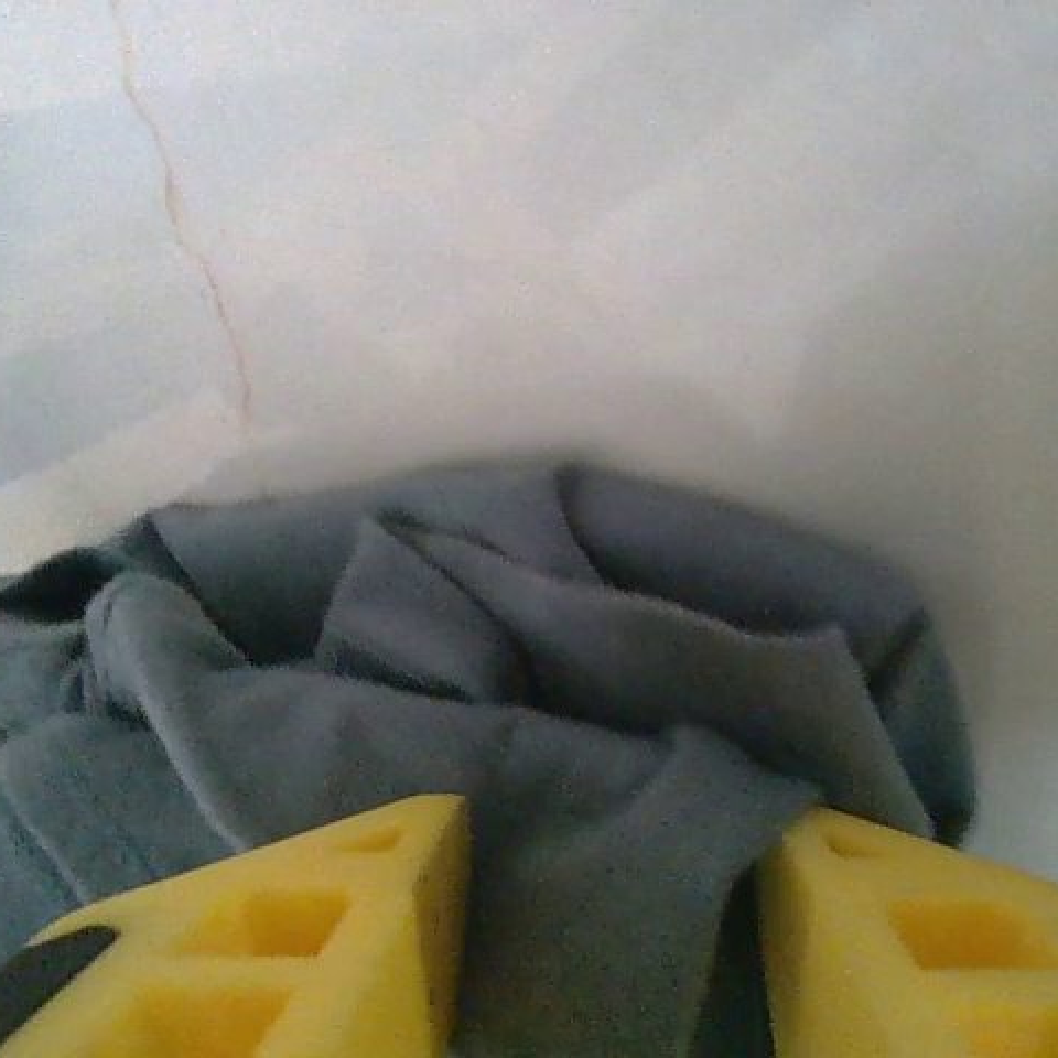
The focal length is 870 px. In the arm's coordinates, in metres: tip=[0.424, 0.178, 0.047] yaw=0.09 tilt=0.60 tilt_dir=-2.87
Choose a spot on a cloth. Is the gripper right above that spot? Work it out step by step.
Cloth: pixel (642, 671)
Spot straight below the gripper: (614, 838)
Gap right in the image ≈ -0.004 m
Gap up in the image ≈ 0.013 m
Image right, in the arm's axes = (cos(yaw), sin(yaw)) = (cos(0.09), sin(0.09)) = (0.996, 0.090)
Image up, in the arm's axes = (-sin(yaw), cos(yaw)) = (-0.090, 0.996)
Move = gap right · image right + gap up · image up = -0.004 · (0.996, 0.090) + 0.013 · (-0.090, 0.996) = (-0.005, 0.013) m
Goal = tip + move = (0.424, 0.178) + (-0.005, 0.013) = (0.419, 0.191) m
Distance to move = √((-0.005)² + 0.013²) = 0.014 m
Lined up (within 0.02 m)? 0.014 < 0.02, so yes
